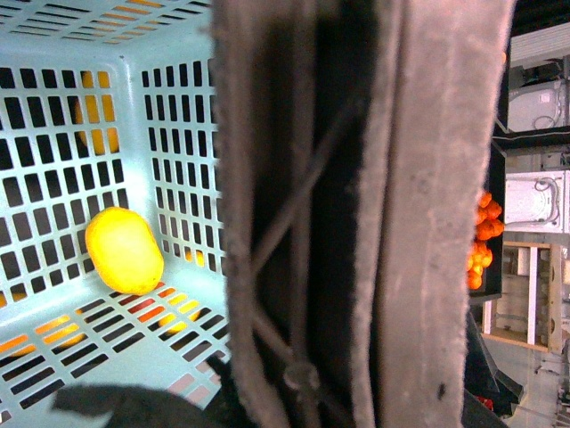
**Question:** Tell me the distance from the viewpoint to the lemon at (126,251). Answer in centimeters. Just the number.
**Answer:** 30

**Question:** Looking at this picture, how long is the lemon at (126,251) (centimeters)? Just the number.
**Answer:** 8

